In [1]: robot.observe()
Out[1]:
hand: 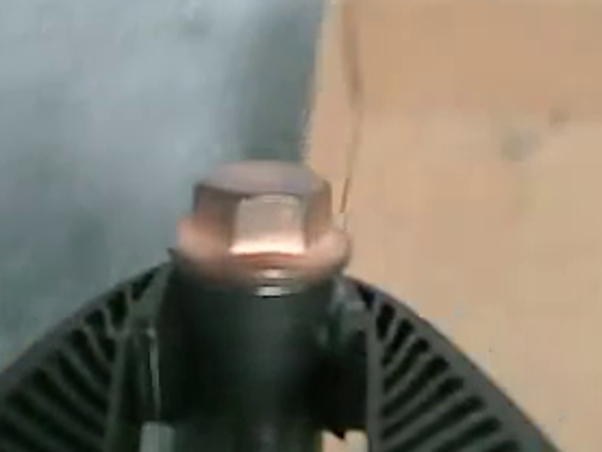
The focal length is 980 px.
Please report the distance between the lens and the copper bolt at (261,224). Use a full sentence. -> The camera sees the copper bolt at (261,224) at a depth of 4.4 inches.
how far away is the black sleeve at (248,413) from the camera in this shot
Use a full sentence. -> The scene depth at the black sleeve at (248,413) is 4.5 inches.
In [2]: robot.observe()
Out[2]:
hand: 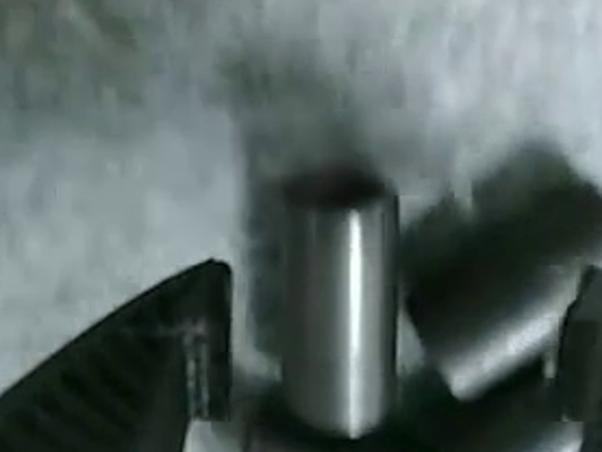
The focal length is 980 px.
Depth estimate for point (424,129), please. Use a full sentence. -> From the viewpoint of this photo, point (424,129) is 5.9 inches away.
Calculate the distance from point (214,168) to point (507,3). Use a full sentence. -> The segment joining point (214,168) and point (507,3) has a length of 2.0 inches.
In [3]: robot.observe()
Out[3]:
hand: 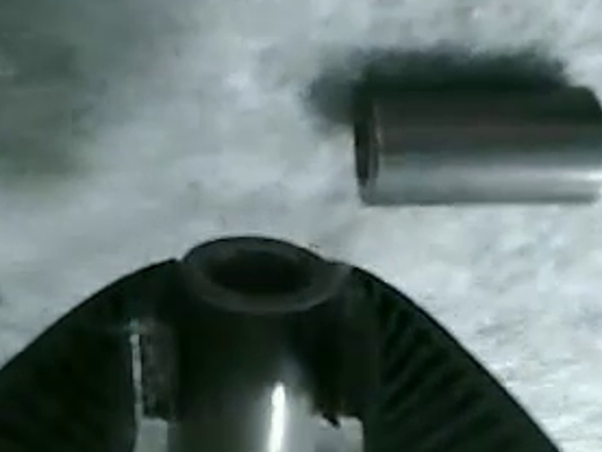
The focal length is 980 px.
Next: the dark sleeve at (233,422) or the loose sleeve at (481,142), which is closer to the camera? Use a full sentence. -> Depth-wise, of the dark sleeve at (233,422) and the loose sleeve at (481,142), the nearer is the dark sleeve.
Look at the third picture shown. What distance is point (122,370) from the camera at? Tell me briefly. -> Point (122,370) has a depth from the camera of 4.2 inches.
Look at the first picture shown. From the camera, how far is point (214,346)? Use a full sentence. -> By my estimate, point (214,346) is 4.4 inches from the camera.
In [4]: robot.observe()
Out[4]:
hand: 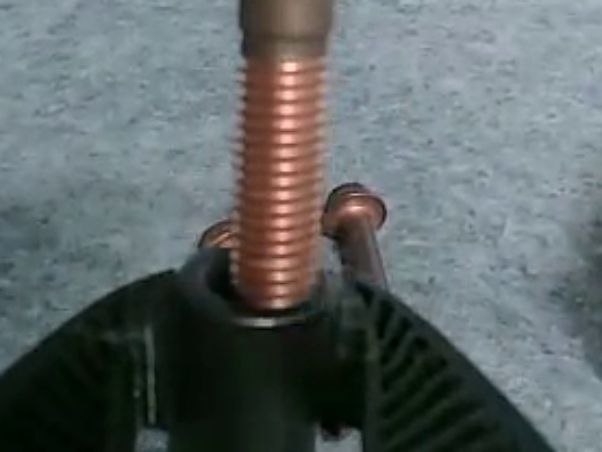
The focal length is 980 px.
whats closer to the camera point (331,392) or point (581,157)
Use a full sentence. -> Checking point (331,392) against point (581,157), the one with less depth is point (331,392).
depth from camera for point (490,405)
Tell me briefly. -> The range from the camera to point (490,405) is 4.0 inches.
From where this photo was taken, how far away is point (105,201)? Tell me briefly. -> Looking through the camera, point (105,201) is about 12.8 inches away.
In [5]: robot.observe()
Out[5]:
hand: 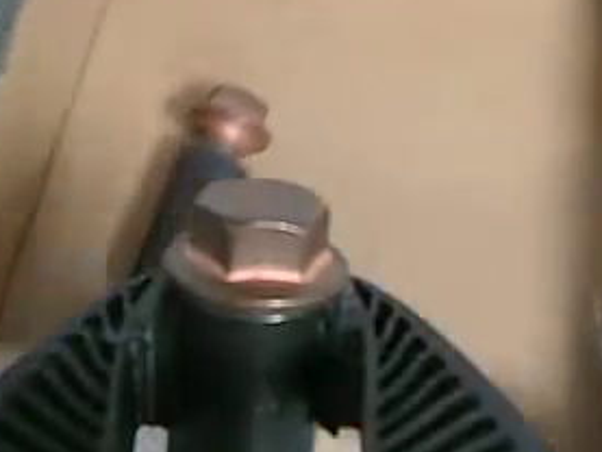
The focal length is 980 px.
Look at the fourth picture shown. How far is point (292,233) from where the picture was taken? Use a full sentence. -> Seen from the camera, point (292,233) lies at a depth of 4.3 inches.
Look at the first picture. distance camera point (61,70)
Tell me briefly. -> In camera coordinates, point (61,70) has a depth of 11.6 inches.
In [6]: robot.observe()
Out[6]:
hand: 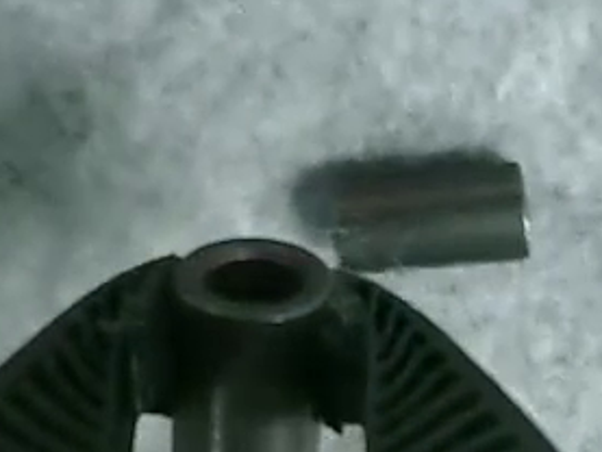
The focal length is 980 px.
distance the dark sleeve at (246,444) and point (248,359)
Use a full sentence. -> The straight-line distance between the dark sleeve at (246,444) and point (248,359) is 0.4 inches.
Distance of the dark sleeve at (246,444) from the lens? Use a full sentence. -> Along the camera's viewing axis, the dark sleeve at (246,444) is 4.5 inches out.
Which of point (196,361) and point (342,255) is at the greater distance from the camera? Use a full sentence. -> Of the two, point (196,361) and point (342,255), the farther is point (342,255).
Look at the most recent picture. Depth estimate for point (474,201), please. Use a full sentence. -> Relative to the camera, point (474,201) sits at a depth of 6.7 inches.
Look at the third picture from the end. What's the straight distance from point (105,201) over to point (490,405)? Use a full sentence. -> The segment joining point (105,201) and point (490,405) has a length of 9.5 inches.
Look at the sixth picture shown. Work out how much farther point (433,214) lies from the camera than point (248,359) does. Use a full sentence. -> Point (433,214) sits deeper in the scene than point (248,359), by 2.4 inches.
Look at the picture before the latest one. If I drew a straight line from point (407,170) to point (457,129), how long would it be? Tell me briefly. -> The 3D distance between point (407,170) and point (457,129) comes to 0.8 inches.
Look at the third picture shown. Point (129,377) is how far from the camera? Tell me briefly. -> The camera sees point (129,377) at a depth of 4.2 inches.
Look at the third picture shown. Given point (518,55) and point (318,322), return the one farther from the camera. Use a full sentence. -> Given point (518,55) and point (318,322), the farther one from the lens is point (518,55).
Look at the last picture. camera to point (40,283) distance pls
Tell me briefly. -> The depth of point (40,283) is 7.7 inches.
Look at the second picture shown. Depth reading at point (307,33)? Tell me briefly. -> The depth of point (307,33) is 5.7 inches.
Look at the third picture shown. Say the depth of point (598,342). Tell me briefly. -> Measured from the camera, point (598,342) is 7.7 inches away.
